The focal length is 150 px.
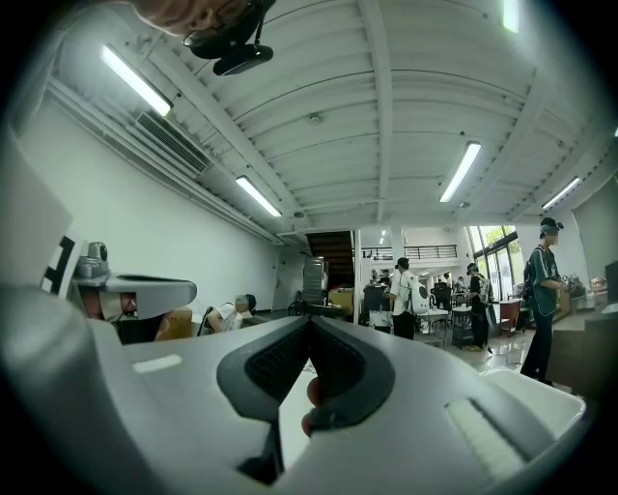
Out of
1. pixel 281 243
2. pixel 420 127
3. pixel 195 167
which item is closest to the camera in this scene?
pixel 420 127

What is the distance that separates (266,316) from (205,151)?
12.917 ft

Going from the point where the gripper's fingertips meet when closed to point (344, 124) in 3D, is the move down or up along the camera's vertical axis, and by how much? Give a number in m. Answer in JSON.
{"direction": "up", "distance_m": 1.391}

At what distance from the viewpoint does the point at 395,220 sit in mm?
2935

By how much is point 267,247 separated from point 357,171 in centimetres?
331.4

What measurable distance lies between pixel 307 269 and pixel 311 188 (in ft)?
6.388

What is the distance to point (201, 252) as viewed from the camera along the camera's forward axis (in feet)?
7.936

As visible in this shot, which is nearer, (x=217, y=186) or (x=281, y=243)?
(x=217, y=186)

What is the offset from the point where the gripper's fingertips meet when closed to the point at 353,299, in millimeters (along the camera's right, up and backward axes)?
(921, -1117, -2869)

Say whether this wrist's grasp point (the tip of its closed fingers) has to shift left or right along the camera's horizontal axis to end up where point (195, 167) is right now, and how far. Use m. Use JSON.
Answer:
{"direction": "left", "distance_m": 1.718}

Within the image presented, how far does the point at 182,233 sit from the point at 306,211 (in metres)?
2.514

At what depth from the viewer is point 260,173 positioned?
2.001 metres

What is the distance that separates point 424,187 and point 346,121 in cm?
174.7

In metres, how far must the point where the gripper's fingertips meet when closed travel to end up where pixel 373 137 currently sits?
2.009

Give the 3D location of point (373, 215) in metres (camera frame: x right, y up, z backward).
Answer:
(1.381, 0.671, -3.088)

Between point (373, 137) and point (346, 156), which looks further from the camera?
point (346, 156)

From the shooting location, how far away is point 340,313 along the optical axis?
244.2cm

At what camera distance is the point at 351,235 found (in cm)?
381.7

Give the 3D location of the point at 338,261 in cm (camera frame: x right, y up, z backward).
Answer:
(80.4, -49.2, -429.4)

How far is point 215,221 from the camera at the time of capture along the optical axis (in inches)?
108.43

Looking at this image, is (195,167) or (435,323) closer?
(195,167)

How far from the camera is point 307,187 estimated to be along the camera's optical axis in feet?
7.993

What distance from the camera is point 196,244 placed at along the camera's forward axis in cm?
233.5

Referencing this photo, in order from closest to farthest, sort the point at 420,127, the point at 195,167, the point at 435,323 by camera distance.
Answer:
the point at 420,127 → the point at 195,167 → the point at 435,323

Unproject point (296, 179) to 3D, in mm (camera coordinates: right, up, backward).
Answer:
(-241, 1081, -2270)

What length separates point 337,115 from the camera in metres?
1.232

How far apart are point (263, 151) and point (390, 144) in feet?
5.251
